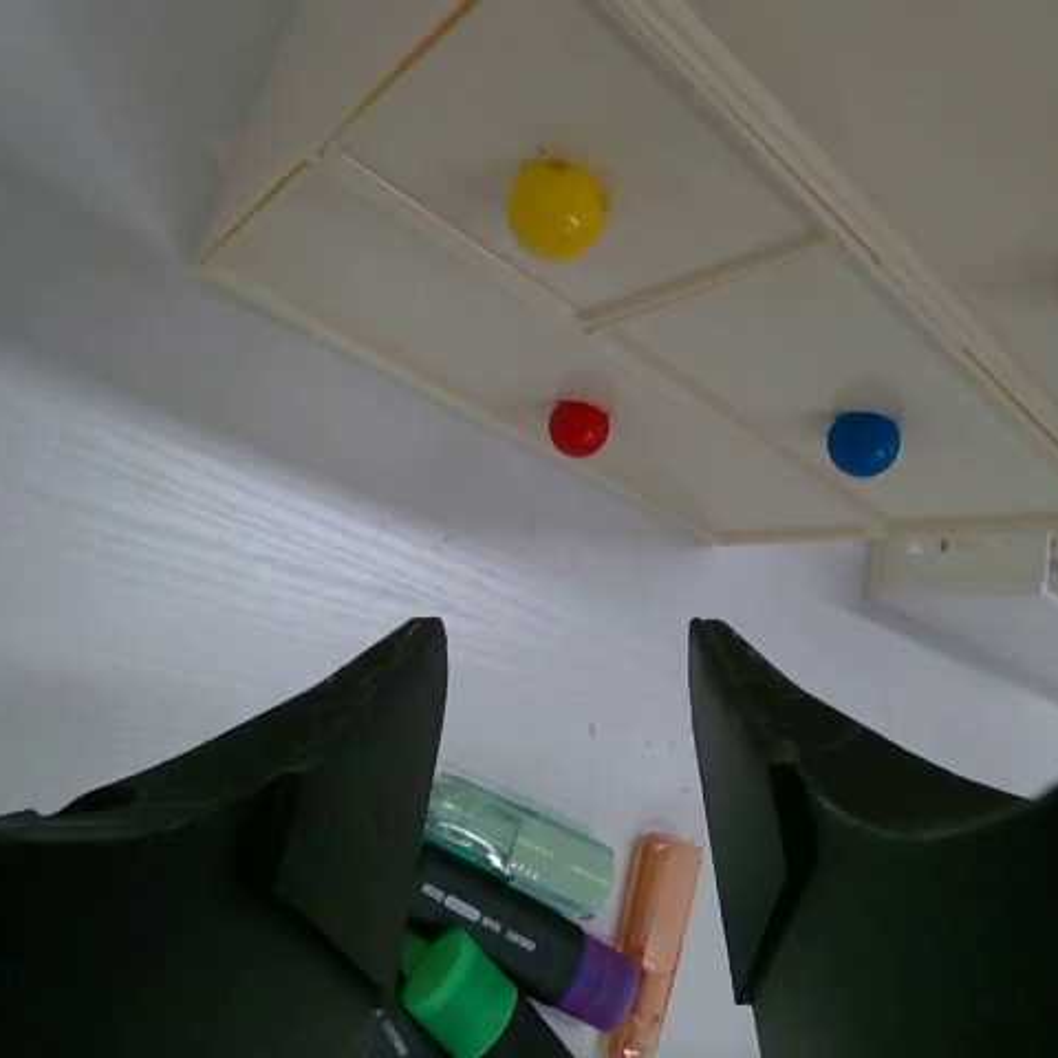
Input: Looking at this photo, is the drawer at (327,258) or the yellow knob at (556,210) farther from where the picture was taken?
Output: drawer
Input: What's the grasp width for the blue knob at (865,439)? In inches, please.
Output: 0.7
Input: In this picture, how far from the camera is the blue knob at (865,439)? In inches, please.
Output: 9.0
